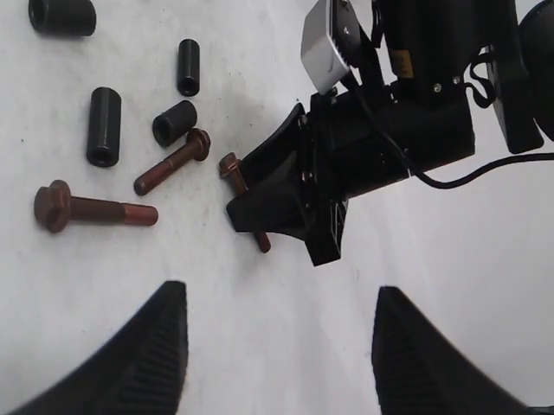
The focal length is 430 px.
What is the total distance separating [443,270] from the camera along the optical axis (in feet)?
2.00

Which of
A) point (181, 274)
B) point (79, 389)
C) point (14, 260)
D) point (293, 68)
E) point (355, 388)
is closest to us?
point (79, 389)

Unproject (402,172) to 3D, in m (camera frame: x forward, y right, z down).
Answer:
(0.274, 0.080, -0.011)

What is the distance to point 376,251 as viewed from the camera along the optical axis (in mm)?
451

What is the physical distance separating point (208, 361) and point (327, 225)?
9.8 centimetres

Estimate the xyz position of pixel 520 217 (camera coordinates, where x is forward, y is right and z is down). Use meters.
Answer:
(0.575, 0.324, 0.037)

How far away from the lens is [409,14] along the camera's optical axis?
23.8 cm

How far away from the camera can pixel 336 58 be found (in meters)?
0.23

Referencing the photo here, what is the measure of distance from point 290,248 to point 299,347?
2.79 inches

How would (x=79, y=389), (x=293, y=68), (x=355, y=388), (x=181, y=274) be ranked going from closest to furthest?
(x=79, y=389) < (x=181, y=274) < (x=355, y=388) < (x=293, y=68)

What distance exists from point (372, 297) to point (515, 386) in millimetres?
320

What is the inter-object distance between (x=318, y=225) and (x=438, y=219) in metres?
0.43

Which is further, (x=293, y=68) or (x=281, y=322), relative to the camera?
(x=293, y=68)

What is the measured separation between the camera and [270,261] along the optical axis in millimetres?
290

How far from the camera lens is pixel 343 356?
1.064 ft

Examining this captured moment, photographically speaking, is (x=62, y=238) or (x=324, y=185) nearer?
(x=62, y=238)

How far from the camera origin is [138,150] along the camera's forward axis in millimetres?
225

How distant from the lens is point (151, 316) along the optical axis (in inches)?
3.78

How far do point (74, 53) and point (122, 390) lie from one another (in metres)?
0.19

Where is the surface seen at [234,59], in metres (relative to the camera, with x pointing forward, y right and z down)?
(0.355, -0.036, -0.108)

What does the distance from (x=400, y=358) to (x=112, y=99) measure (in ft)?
0.57

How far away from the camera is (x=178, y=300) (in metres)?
0.10

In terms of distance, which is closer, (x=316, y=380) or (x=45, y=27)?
(x=45, y=27)
